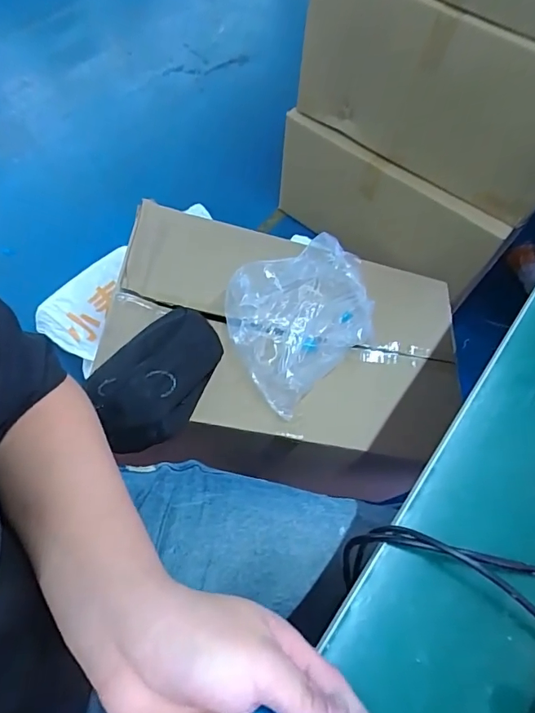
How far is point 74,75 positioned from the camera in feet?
6.148

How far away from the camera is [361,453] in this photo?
2.467ft

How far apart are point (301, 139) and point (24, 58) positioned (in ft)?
4.222

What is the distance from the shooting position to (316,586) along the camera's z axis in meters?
0.440

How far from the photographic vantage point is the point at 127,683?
0.236m

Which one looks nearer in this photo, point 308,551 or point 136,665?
point 136,665

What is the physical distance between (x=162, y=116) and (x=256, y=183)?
45.1 cm

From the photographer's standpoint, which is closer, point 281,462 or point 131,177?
point 281,462

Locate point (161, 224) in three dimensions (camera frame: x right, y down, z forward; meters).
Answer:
(-0.194, -0.240, 0.842)

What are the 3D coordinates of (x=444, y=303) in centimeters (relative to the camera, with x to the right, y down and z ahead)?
(36.8, -11.0, 96.2)

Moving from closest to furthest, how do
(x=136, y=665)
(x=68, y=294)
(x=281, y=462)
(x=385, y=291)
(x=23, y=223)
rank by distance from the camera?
1. (x=136, y=665)
2. (x=281, y=462)
3. (x=385, y=291)
4. (x=68, y=294)
5. (x=23, y=223)

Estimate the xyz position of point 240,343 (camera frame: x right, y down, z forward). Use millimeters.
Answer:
(-43, -21, 756)

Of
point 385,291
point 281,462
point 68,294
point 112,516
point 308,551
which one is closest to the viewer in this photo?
point 112,516

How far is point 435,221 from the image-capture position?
1413 mm

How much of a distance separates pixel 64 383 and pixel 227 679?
0.840 ft

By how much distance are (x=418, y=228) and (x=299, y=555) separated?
1.267 metres

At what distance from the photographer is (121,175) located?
1.575 meters

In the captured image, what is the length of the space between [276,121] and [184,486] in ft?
5.315

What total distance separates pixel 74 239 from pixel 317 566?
1.456m

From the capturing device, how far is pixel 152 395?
663 mm

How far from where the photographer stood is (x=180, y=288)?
79.6cm

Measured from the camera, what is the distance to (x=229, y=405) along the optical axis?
73.0 centimetres
